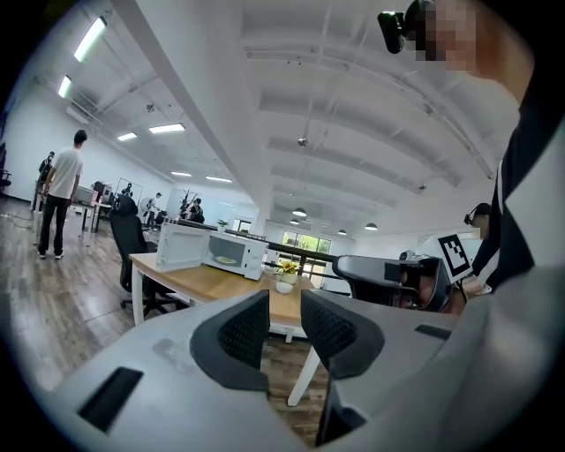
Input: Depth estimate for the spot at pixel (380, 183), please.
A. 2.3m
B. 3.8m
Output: B
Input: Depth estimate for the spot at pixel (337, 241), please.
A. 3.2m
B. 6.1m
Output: B
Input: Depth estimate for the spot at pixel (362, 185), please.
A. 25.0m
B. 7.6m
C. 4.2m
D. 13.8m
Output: C
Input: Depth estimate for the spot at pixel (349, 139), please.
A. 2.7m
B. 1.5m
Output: A
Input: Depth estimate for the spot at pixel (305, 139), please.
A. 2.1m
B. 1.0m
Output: A
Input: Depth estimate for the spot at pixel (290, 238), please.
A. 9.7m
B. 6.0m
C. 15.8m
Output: B
